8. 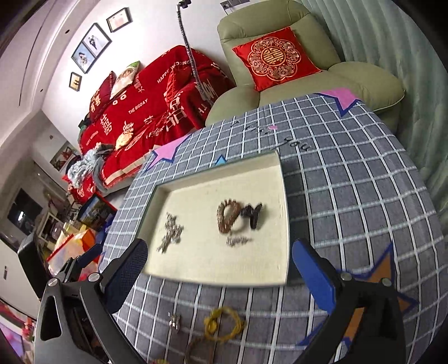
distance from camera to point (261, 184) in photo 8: 289 mm
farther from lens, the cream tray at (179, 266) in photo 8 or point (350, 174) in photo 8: the cream tray at (179, 266) in photo 8
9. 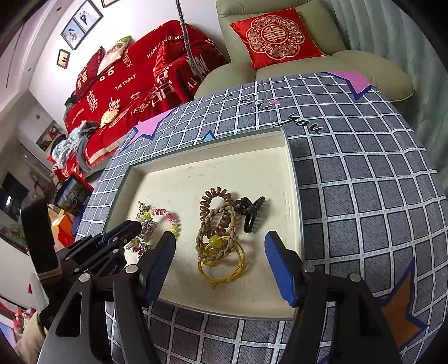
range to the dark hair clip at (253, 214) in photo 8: 243 mm
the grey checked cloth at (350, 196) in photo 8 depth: 195 mm
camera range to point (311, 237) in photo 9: 152 mm
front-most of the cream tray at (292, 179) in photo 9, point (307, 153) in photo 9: the cream tray at (292, 179) in photo 9
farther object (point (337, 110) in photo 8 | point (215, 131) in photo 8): point (215, 131) in photo 8
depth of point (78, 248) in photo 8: 544 mm
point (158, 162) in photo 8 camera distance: 566 mm
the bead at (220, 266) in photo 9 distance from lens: 172 mm
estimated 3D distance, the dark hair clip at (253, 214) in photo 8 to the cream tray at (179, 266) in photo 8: 152 mm
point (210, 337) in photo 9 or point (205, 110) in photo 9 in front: point (210, 337) in photo 9
